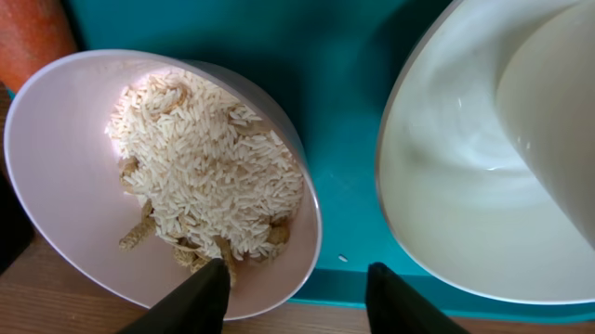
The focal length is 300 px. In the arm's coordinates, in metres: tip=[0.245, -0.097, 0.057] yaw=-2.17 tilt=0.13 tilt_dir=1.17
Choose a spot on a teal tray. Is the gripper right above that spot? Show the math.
Teal tray: at (321, 50)
Going straight down, the gripper lands at: (307, 212)
Offset right in the picture ≈ 0.002 m
Offset up in the picture ≈ 0.059 m
Picture right, in the arm's axes = (cos(yaw), sin(yaw)) = (cos(-2.17), sin(-2.17)) = (-0.564, -0.826)
Picture up, in the arm's axes = (-sin(yaw), cos(yaw)) = (0.826, -0.564)
Move = offset right · picture right + offset up · picture up = 0.002 · (-0.564, -0.826) + 0.059 · (0.826, -0.564) = (0.048, -0.035) m
Target = tip + move = (0.245, -0.097) + (0.048, -0.035) = (0.293, -0.132) m
Distance to move = √(0.048² + (-0.035)²) = 0.059 m
Lined up (within 0.02 m)? 0.059 ≥ 0.02, so no
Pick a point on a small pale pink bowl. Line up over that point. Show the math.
Small pale pink bowl: at (84, 213)
Going straight down, the gripper lands at: (307, 212)
Offset right in the picture ≈ -0.103 m
Offset up in the picture ≈ -0.009 m
Picture right, in the arm's axes = (cos(yaw), sin(yaw)) = (cos(-2.17), sin(-2.17)) = (-0.564, -0.826)
Picture up, in the arm's axes = (-sin(yaw), cos(yaw)) = (0.826, -0.564)
Move = offset right · picture right + offset up · picture up = -0.103 · (-0.564, -0.826) + (-0.009) · (0.826, -0.564) = (0.051, 0.090) m
Target = tip + move = (0.245, -0.097) + (0.051, 0.090) = (0.296, -0.007) m
Distance to move = √(0.051² + 0.090²) = 0.103 m
Lined up to begin with (within 0.02 m)? 0.103 ≥ 0.02, so no
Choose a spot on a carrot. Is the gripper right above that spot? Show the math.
Carrot: at (35, 36)
Going straight down, the gripper lands at: (307, 212)
Offset right in the picture ≈ -0.102 m
Offset up in the picture ≈ 0.065 m
Picture right, in the arm's axes = (cos(yaw), sin(yaw)) = (cos(-2.17), sin(-2.17)) = (-0.564, -0.826)
Picture up, in the arm's axes = (-sin(yaw), cos(yaw)) = (0.826, -0.564)
Move = offset right · picture right + offset up · picture up = -0.102 · (-0.564, -0.826) + 0.065 · (0.826, -0.564) = (0.111, 0.048) m
Target = tip + move = (0.245, -0.097) + (0.111, 0.048) = (0.356, -0.049) m
Distance to move = √(0.111² + 0.048²) = 0.121 m
Lined up (within 0.02 m)? 0.121 ≥ 0.02, so no
